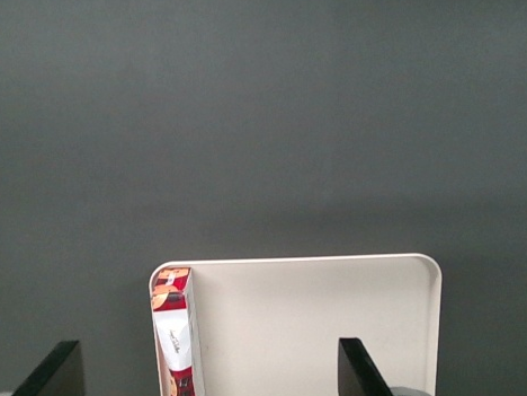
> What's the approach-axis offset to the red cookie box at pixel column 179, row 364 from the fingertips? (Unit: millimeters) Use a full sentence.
The red cookie box at pixel column 179, row 364 lies ahead of the gripper tips, along the gripper axis, by 322 mm.
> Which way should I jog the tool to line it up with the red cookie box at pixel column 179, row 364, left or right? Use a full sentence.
Compared with the jaws, the red cookie box at pixel column 179, row 364 is off to the left.
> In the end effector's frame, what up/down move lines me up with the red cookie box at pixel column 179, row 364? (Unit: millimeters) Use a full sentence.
The up/down move of the end effector in its own frame that lines it up with the red cookie box at pixel column 179, row 364 is 196 mm down.
